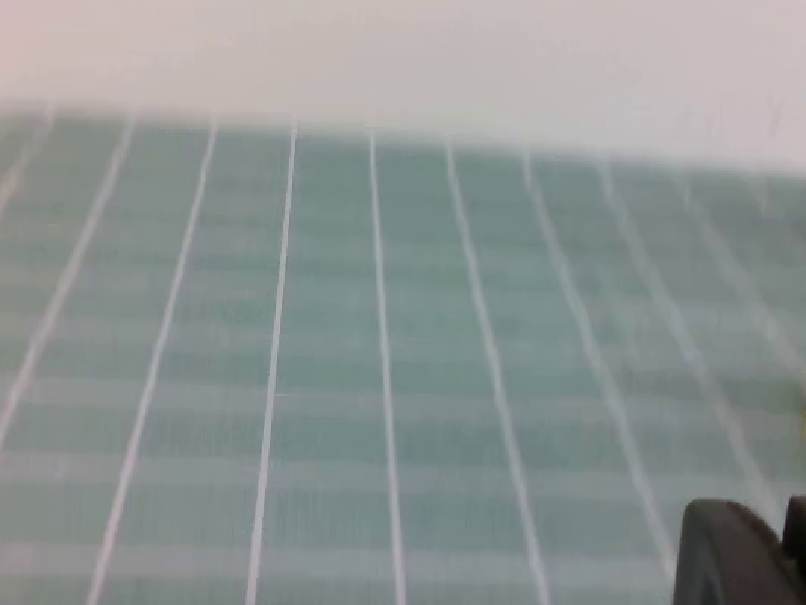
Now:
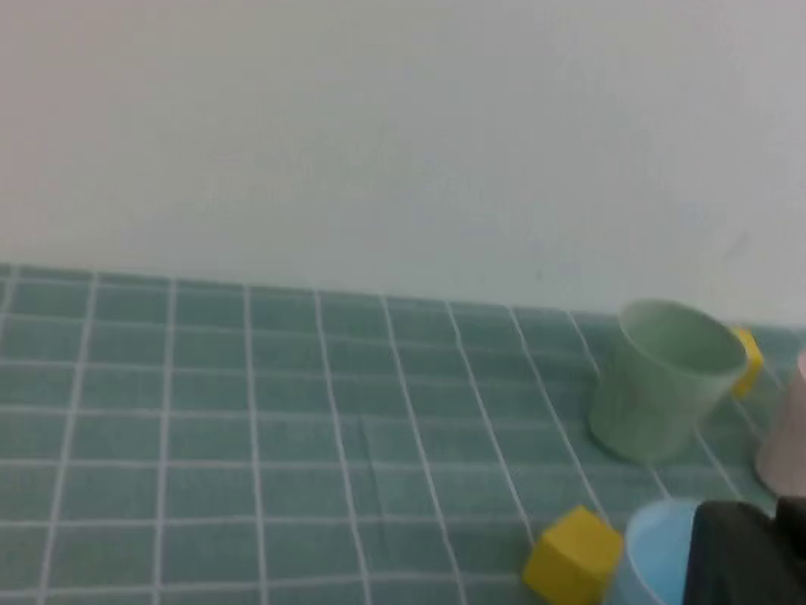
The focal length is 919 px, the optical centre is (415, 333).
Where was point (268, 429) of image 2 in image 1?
[490, 273]
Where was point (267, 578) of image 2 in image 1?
[506, 400]
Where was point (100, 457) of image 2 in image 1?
[316, 288]
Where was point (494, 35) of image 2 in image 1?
out of view
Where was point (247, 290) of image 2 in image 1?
[452, 157]
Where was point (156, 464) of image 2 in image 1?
[375, 298]
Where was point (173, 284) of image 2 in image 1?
[376, 150]
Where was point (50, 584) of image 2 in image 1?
[275, 393]
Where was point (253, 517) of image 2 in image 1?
[483, 347]
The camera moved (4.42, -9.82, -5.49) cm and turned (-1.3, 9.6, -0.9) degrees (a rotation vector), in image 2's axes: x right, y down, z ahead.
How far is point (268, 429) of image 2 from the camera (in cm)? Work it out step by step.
Same point in image 1: (490, 273)
Lens distortion: small
With the camera's turn undone = (490, 273) rotated by (1.3, -9.6, 0.9) degrees = (337, 252)
Shift in y = 252 - 429 = -177 px
Pixels from centre = 252 - 333 = -81 px
Depth = (focal length · move down - pixels from centre · move ahead) / shift = (919 · (-9.82) - (-81) · (-5.49)) / (-177) = (-9024.58 - 444.69) / (-177) = -9469.27 / (-177) = 53.5 cm
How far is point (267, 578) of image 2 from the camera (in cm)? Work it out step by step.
Same point in image 1: (506, 400)
Lens distortion: small
With the camera's turn undone = (506, 400) rotated by (1.3, -9.6, 0.9) degrees = (351, 379)
Shift in y = 379 - 578 = -199 px
Pixels from centre = 379 - 333 = 46 px
Depth = (focal length · move down - pixels from centre · move ahead) / shift = (919 · (-9.82) - 46 · (-5.49)) / (-199) = (-9024.58 - (-252.54)) / (-199) = -8772.04 / (-199) = 44.1 cm
